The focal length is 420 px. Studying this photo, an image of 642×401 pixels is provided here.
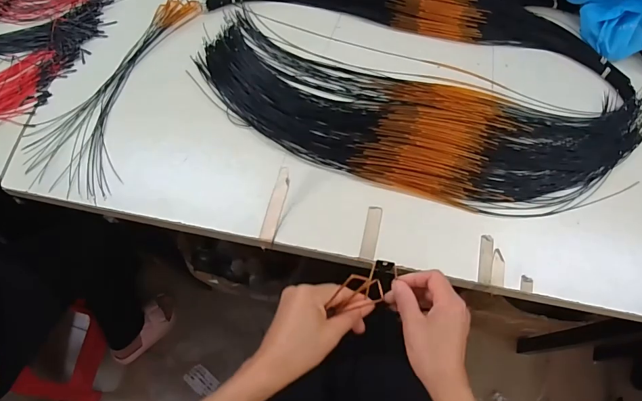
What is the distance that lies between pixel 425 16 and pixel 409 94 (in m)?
0.150

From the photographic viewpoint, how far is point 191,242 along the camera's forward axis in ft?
2.922

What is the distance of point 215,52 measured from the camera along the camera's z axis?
53.2 centimetres

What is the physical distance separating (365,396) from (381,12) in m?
0.538

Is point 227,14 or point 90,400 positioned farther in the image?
point 90,400

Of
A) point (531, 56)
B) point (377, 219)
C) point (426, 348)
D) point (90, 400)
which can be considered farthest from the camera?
point (90, 400)

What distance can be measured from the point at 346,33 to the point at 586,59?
0.377m

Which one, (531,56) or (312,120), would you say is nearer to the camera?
(312,120)

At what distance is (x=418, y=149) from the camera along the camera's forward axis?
0.450 meters

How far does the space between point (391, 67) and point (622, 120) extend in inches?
13.74

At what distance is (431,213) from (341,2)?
0.336m

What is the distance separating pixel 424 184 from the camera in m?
0.439

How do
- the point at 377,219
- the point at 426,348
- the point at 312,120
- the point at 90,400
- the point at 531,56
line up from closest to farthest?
1. the point at 426,348
2. the point at 377,219
3. the point at 312,120
4. the point at 531,56
5. the point at 90,400

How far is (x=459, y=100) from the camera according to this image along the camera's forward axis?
0.489 m

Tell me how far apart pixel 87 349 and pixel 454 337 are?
103.0 cm

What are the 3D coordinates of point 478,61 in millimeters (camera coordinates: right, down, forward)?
(210, -201, 527)

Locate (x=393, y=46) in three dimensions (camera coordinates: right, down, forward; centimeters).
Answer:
(9.0, -21.3, 53.6)

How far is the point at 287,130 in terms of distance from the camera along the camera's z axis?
0.470 meters

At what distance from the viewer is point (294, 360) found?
340 millimetres

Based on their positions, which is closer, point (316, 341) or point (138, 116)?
point (316, 341)

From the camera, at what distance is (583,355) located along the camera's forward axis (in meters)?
1.044

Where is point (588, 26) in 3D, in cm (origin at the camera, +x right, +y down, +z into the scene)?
(41.7, -31.0, 53.7)

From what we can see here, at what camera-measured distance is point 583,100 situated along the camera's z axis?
0.509 m
